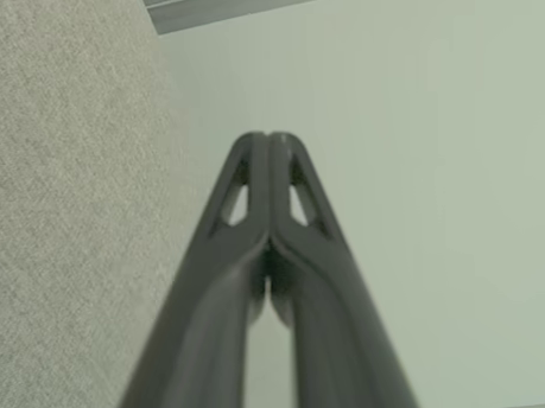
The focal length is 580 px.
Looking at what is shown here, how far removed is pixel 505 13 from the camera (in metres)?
0.71

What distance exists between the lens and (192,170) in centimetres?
43.0

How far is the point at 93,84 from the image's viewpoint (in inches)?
11.77

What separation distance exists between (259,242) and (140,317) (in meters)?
0.25

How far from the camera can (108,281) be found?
0.953 ft

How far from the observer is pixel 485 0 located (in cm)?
70.6

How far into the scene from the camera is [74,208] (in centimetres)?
27.1

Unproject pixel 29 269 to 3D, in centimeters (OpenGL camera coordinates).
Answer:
(-9.9, -2.6, -23.6)

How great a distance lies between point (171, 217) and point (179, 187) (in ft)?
0.09

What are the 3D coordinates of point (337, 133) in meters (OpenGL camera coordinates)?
(0.094, 0.104, -0.848)

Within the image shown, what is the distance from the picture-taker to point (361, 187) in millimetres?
909

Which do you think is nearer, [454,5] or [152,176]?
[152,176]

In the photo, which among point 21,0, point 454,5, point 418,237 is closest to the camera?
point 21,0

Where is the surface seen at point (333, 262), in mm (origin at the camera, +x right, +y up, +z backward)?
(8, -7, -76)

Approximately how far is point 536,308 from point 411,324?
0.700 ft

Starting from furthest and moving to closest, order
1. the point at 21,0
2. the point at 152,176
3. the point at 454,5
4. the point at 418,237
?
the point at 418,237
the point at 454,5
the point at 152,176
the point at 21,0

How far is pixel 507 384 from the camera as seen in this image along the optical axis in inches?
46.98

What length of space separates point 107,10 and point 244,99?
49.8 cm

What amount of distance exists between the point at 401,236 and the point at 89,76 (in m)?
0.74

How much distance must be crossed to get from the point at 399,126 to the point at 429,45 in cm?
12.9

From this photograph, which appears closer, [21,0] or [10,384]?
[10,384]

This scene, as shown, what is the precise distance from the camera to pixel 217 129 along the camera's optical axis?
856 millimetres
